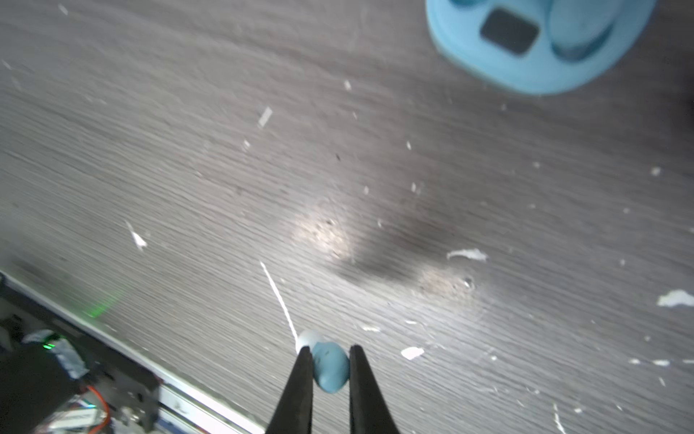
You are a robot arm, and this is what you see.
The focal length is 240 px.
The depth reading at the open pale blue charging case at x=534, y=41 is 0.072m.
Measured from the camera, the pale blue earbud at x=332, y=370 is 0.086m away.
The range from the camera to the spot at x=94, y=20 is 0.128m.
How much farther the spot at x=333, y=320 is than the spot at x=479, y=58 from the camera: 0.066m.
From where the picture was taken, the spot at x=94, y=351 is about 0.207m away.
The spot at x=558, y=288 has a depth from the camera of 0.104m.
